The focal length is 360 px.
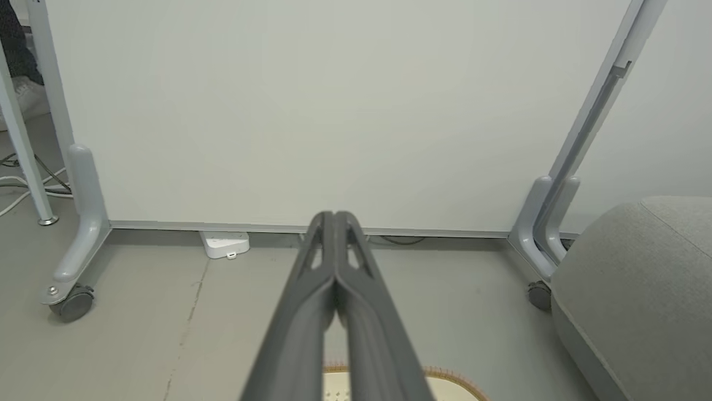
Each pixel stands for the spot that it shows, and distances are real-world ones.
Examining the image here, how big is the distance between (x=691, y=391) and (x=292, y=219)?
0.670 metres

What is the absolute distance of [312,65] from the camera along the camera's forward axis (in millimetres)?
599

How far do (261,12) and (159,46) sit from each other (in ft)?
0.560

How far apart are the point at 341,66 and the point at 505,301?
61.4cm

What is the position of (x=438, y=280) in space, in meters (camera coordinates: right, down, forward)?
(0.189, 0.185, 0.829)

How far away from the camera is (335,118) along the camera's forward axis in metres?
0.659

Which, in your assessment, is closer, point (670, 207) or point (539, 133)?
point (670, 207)

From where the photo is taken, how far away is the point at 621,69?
70.4 centimetres

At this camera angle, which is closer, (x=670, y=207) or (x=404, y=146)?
(x=670, y=207)

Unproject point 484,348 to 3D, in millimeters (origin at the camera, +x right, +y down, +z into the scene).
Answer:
(243, 282, 688)

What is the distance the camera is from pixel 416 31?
0.598 m

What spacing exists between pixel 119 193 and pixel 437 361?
676 mm

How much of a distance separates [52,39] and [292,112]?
384mm

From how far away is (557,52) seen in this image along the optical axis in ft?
2.163

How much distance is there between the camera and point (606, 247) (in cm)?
57.6

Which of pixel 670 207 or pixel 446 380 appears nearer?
pixel 446 380

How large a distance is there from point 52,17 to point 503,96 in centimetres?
76.6

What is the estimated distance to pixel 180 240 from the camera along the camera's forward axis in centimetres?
79.6

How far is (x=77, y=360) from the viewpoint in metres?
0.530

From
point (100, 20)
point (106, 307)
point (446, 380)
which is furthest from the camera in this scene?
point (106, 307)

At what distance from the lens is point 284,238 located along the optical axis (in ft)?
2.843

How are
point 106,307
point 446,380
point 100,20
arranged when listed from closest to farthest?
point 446,380, point 100,20, point 106,307

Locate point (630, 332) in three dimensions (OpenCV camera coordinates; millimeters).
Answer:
(391, 188, 510)
